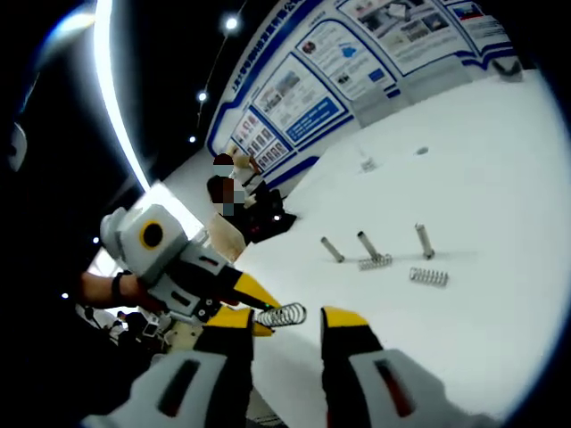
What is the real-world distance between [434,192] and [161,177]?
16.081ft

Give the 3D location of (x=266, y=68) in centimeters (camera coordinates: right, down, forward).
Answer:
(-30.4, -206.9, 189.6)

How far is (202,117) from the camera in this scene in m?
3.42

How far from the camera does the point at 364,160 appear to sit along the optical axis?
47.6 cm

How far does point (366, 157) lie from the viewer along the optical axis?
1.566 feet

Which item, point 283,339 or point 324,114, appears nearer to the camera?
point 283,339

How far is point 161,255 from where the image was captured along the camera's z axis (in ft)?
0.49

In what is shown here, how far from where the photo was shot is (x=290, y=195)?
3.013ft

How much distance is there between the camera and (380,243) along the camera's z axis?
0.28 m

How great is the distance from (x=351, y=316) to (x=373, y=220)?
0.935 feet

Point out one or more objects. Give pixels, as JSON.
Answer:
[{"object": "held spring", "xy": [282, 314]}]

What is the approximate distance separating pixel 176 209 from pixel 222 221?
11.704ft

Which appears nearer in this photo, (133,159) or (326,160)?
(326,160)

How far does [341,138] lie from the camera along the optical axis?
2276 mm

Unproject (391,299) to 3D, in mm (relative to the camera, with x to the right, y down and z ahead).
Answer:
(127, 97, 192)

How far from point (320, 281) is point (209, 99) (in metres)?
3.96

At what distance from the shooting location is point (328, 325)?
78mm

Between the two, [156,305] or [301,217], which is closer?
[156,305]
